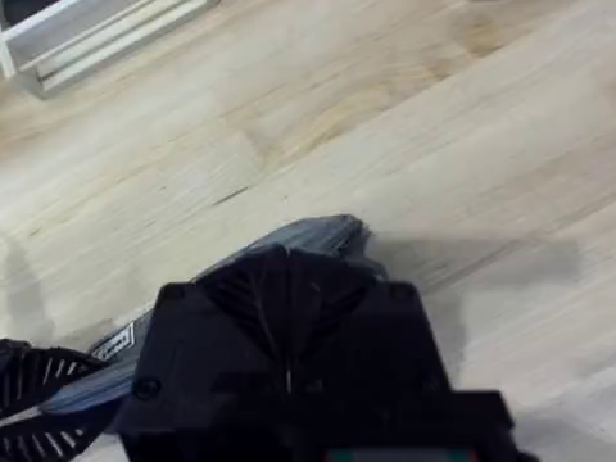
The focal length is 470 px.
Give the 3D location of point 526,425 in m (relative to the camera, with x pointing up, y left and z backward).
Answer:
(-0.127, -0.142, -0.314)

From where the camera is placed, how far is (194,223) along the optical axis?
36.9 centimetres

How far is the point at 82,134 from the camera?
0.397 m

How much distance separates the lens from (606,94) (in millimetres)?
342

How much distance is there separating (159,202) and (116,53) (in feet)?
0.463

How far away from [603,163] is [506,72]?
0.094 metres

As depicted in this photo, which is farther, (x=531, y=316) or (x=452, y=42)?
(x=452, y=42)

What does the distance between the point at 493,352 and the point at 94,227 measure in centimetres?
31.8

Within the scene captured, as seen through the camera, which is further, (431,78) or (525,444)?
(431,78)

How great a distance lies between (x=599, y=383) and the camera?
1.025 ft

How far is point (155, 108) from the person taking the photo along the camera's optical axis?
1.285 ft

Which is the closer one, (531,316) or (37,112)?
(531,316)

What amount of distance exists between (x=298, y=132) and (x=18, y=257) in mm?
258

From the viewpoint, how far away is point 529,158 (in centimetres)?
34.2

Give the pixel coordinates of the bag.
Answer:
[309, 238]

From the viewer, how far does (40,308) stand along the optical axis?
1.231 feet

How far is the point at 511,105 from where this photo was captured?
1.149 ft

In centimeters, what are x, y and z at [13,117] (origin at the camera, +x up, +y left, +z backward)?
(10.3, 26.7, -41.1)
